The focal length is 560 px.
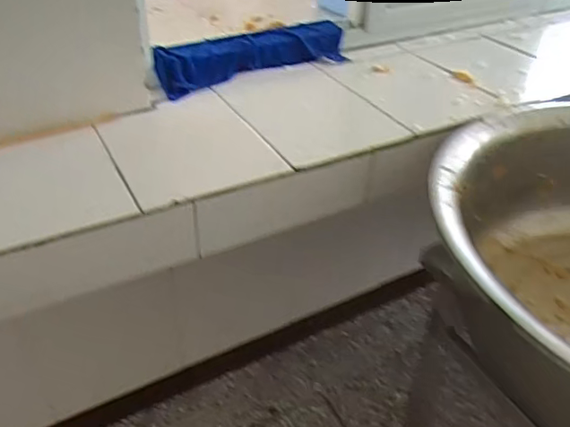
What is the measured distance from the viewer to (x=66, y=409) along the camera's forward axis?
1.46 meters

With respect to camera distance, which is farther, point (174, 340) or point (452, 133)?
point (174, 340)

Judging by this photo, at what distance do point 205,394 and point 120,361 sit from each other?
0.27 m

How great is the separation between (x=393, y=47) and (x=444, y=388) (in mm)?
933

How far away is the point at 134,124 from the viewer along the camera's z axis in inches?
42.06

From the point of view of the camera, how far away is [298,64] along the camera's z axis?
4.168 ft

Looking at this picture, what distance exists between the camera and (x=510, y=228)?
44.50 inches

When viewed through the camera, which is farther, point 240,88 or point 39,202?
point 240,88

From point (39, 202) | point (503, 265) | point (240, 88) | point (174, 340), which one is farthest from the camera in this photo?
point (174, 340)

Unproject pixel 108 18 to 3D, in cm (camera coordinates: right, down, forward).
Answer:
(-31.4, -34.8, 100.3)

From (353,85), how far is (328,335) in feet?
2.79

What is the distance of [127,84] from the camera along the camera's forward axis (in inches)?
41.63

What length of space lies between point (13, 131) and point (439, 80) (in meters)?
0.86

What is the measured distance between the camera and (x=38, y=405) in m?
1.43

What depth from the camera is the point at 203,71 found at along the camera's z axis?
3.785ft

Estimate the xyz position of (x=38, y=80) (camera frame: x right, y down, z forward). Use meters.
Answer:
(-0.437, -0.235, 0.994)

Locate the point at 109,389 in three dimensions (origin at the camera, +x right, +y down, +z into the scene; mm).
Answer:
(-468, 471, 1502)

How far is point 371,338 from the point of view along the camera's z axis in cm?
178.3

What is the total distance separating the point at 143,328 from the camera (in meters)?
1.47

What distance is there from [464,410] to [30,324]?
3.778 feet

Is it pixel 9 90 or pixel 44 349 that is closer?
pixel 9 90

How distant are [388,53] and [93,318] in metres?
0.96

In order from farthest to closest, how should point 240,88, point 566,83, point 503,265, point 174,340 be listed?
point 566,83
point 174,340
point 240,88
point 503,265
